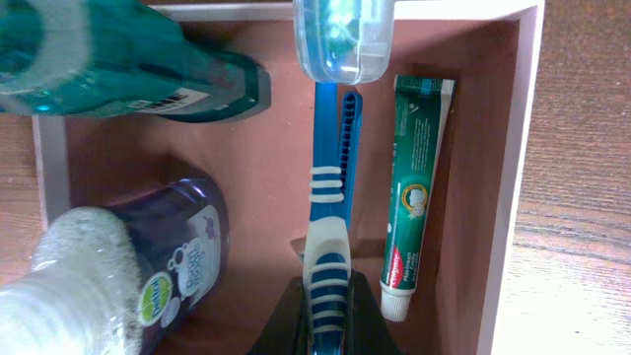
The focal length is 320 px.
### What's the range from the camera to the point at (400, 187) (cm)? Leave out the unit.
18.4

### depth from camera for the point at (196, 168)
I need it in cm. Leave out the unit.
22.6

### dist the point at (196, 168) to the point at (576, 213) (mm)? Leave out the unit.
242

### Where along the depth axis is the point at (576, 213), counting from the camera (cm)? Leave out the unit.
18.6

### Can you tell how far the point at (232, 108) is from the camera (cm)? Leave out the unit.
17.8

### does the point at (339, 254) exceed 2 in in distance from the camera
Yep.

